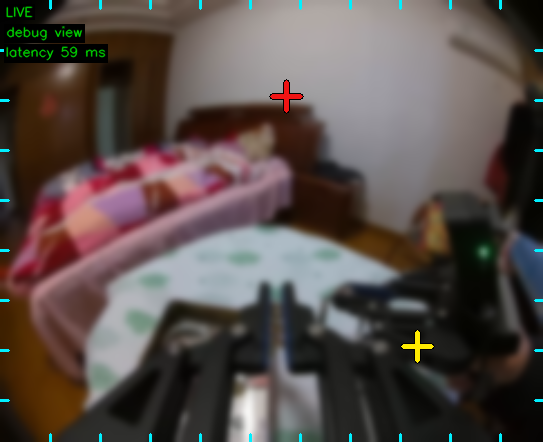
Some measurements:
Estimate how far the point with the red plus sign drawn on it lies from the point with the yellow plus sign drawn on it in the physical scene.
7.2 ft
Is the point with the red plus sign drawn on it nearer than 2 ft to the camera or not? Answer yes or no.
no
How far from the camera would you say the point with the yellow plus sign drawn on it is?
0.3 ft
